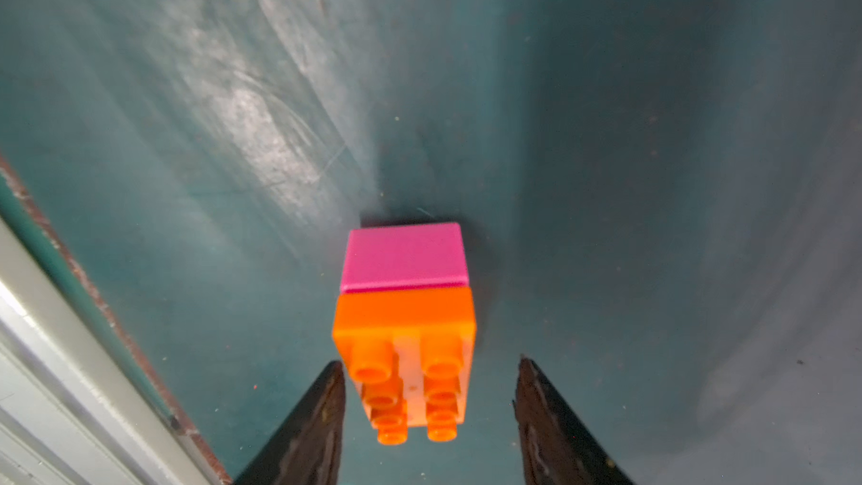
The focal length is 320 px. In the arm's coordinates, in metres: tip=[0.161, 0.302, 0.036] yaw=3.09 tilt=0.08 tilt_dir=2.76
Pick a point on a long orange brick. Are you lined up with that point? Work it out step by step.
Long orange brick: pixel (403, 320)
Going straight down, the gripper lands at: (432, 388)
Offset right in the picture: about -0.009 m
Offset up in the picture: about 0.035 m
Picture right, in the arm's axes = (cos(yaw), sin(yaw)) = (cos(3.09), sin(3.09)) = (-0.999, 0.052)
Picture up, in the arm's axes = (-sin(yaw), cos(yaw)) = (-0.052, -0.999)
Move = offset right * picture right + offset up * picture up = -0.009 * (-0.999, 0.052) + 0.035 * (-0.052, -0.999) = (0.007, -0.035) m
New position = tip + move = (0.161, 0.302) + (0.007, -0.035) = (0.168, 0.267) m
Distance to move = sqrt(0.007^2 + (-0.035)^2) = 0.036 m
Lined up (within 0.02 m)? 0.036 >= 0.02, so no
